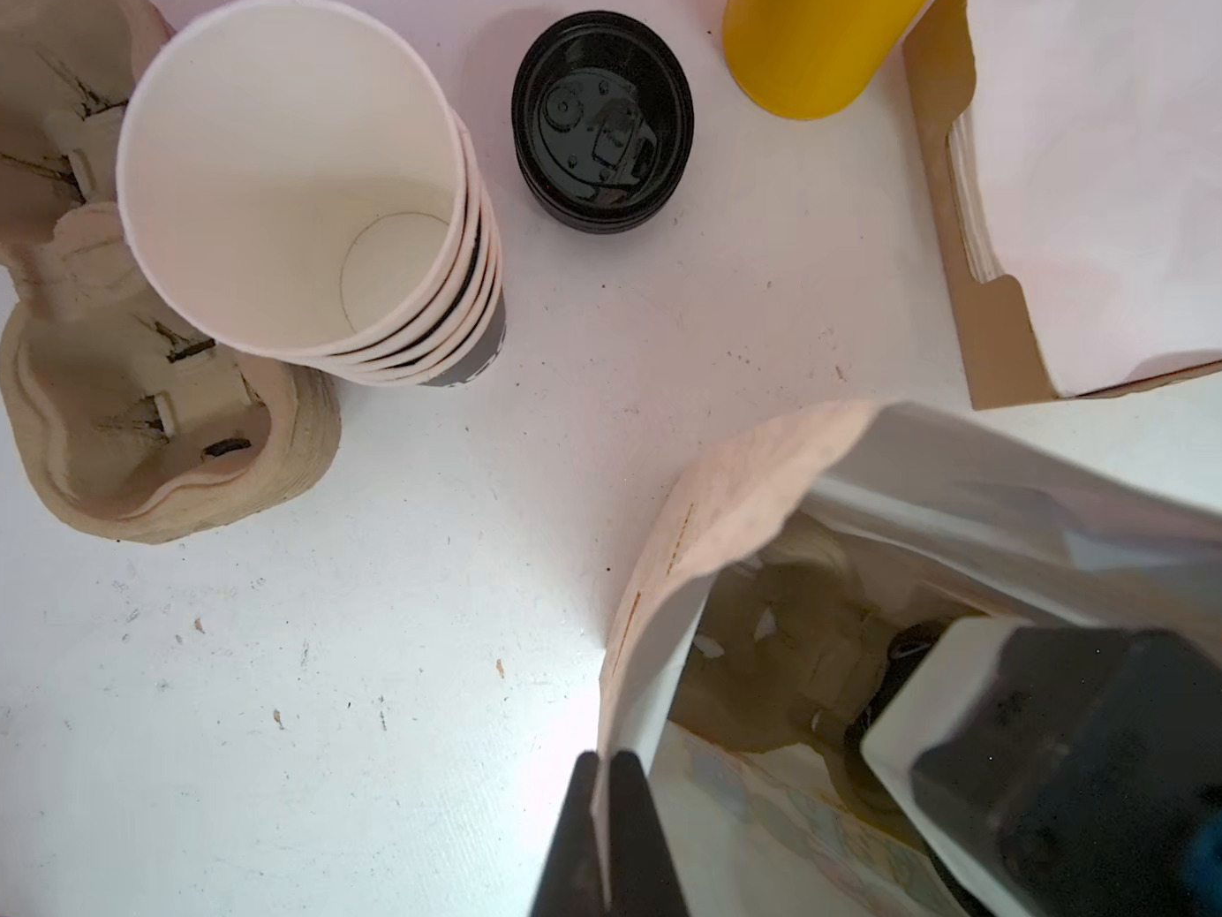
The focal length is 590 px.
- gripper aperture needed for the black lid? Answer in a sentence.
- Measured across, the black lid comes to 9.0 cm.
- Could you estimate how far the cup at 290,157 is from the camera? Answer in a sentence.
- The cup at 290,157 is at a depth of 19.8 cm.
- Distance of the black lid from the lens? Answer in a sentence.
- In this image, the depth of the black lid is roughly 30.7 cm.
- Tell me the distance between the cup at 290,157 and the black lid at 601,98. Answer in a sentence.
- The distance separating the cup at 290,157 and the black lid at 601,98 is roughly 17.1 cm.
